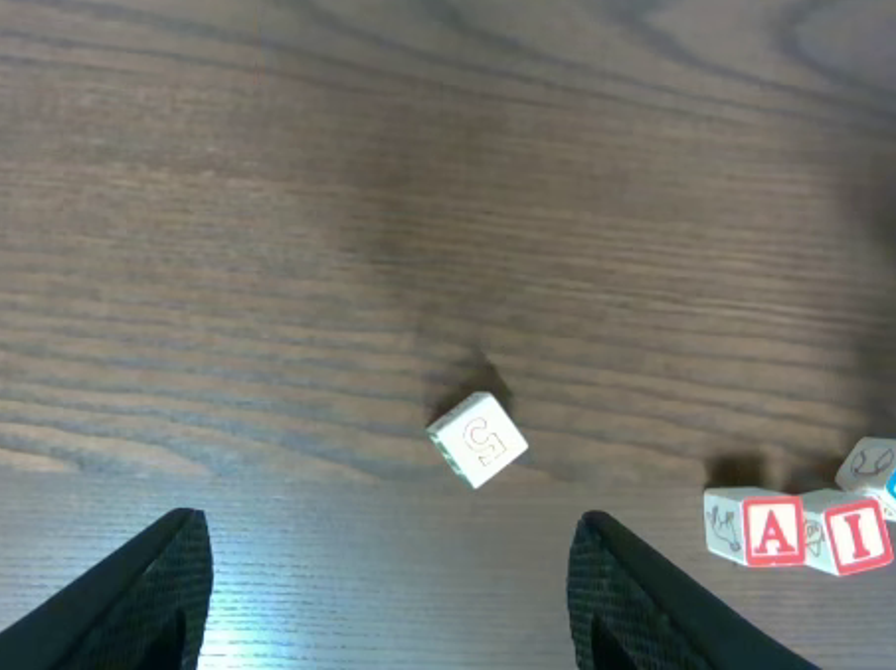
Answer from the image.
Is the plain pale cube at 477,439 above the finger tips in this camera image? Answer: Yes.
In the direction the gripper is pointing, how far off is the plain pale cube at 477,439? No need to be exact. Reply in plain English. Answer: Looking down the gripper's axis, the fingertips are behind the plain pale cube at 477,439 by 16 cm.
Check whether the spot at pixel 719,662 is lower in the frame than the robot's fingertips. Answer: Yes.
